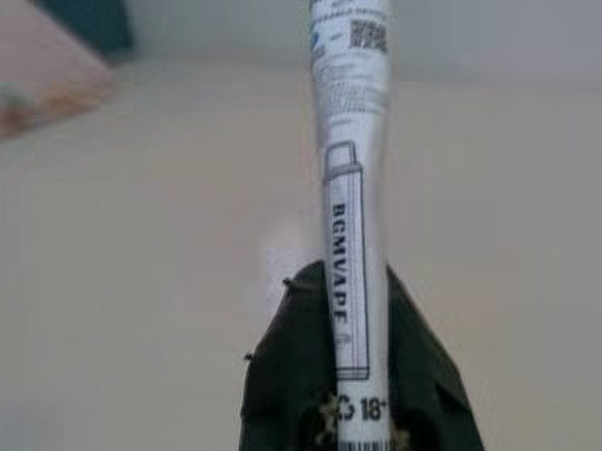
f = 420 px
I need to know if the thin white printed packet at <354, 220> is closer than 10 cm to the camera.
[A] No
[B] Yes
Answer: [B]
How do the spot at <345, 77> and the spot at <392, 429> compare, which is closer to the camera?
[A] the spot at <345, 77>
[B] the spot at <392, 429>
Answer: [B]
Depth of the spot at <36, 116> from the viewer?
[A] 33.4 cm
[B] 62.8 cm
Answer: [B]
Which of the spot at <159, 72> and the spot at <473, 419> is at the greater distance from the camera?
[A] the spot at <473, 419>
[B] the spot at <159, 72>
Answer: [B]
What's the depth to the spot at <324, 69>?
[A] 17.5 cm
[B] 8.8 cm
[C] 12.4 cm
Answer: [B]
What's the z-distance of the spot at <395, 351> from the camera?
[A] 12.7 cm
[B] 6.9 cm
Answer: [B]
